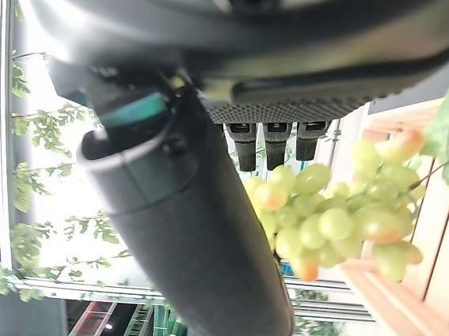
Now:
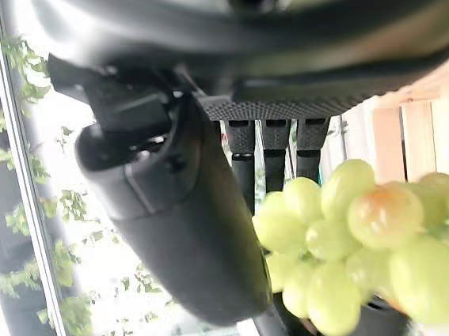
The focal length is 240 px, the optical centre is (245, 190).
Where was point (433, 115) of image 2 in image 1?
hidden
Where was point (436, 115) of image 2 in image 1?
hidden
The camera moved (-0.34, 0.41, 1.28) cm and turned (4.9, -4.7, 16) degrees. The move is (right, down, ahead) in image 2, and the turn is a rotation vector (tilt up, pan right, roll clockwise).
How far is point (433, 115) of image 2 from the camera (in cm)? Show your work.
Same point in image 1: hidden, so can't triangulate
Estimated depth ≈ 48.3 cm
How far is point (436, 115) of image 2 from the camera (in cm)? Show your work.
Same point in image 1: hidden, so can't triangulate
Estimated depth ≈ 47.5 cm
